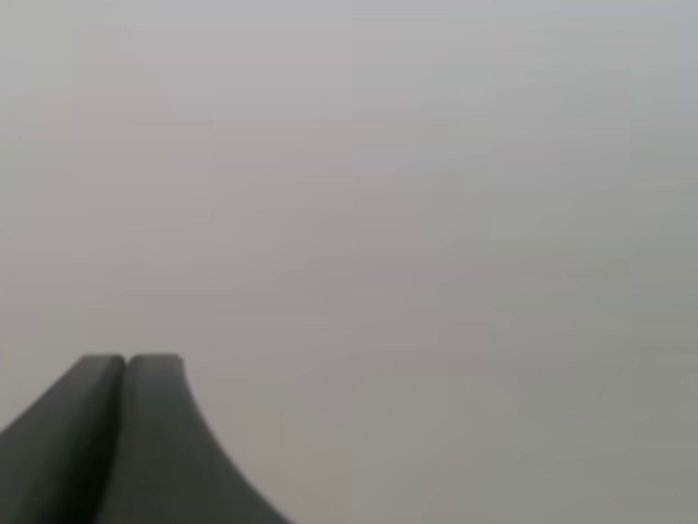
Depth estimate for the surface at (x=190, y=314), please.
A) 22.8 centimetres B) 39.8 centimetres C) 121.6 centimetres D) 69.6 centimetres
B

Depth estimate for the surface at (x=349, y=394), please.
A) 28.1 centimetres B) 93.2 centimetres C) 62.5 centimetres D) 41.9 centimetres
D

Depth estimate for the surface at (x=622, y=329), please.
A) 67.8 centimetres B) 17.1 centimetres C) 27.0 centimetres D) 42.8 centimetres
D

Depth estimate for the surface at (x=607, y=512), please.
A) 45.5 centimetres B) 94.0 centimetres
A

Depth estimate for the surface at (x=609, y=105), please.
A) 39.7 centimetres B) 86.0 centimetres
A

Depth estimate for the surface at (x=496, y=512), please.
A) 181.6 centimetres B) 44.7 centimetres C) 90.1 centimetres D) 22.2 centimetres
B

